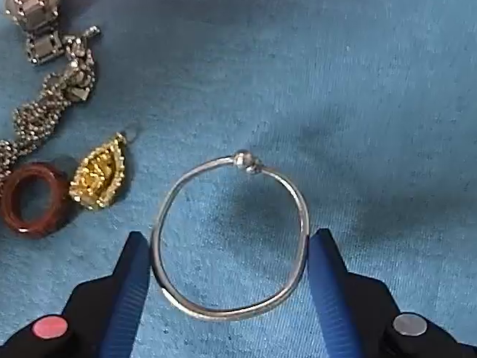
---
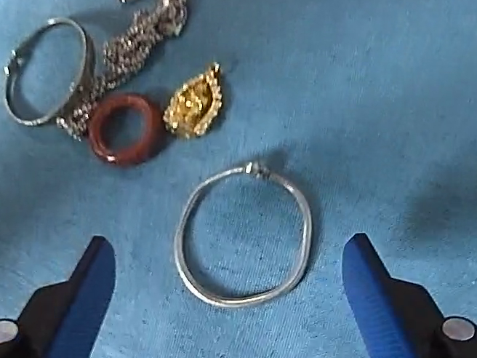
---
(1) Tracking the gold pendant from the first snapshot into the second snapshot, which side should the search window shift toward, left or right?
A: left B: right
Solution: B: right
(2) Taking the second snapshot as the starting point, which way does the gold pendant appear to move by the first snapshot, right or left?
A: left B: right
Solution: A: left
